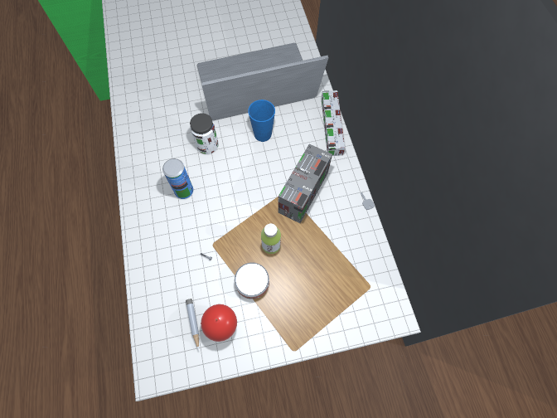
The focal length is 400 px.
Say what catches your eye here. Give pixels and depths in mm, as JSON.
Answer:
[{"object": "can", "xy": [177, 178], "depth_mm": 993}, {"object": "box", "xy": [304, 183], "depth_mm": 1005}, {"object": "marker", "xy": [192, 321], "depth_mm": 956}, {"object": "bottle", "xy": [271, 239], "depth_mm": 957}]

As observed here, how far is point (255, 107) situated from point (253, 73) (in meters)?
0.116

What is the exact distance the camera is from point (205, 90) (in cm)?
102.7

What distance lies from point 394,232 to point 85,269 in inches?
56.52

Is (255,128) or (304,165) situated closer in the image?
(304,165)

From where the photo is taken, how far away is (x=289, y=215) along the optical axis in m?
1.060

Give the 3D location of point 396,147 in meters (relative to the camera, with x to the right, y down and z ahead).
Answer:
(0.418, -0.218, 1.443)

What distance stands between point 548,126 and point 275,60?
794 mm

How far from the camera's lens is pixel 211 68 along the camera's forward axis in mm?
1270

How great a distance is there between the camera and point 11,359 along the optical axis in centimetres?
176.1

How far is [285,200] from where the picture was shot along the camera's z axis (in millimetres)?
990

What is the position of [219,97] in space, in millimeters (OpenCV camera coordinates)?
(-159, -298, 1079)

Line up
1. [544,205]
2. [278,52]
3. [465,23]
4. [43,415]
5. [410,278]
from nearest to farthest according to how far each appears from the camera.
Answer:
1. [544,205]
2. [465,23]
3. [278,52]
4. [410,278]
5. [43,415]

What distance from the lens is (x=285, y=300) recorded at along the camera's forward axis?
993 mm

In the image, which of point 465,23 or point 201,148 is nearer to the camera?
point 465,23

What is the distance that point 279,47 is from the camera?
1.305 m

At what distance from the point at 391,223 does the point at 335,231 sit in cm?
65.6

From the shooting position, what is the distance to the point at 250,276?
0.981 m
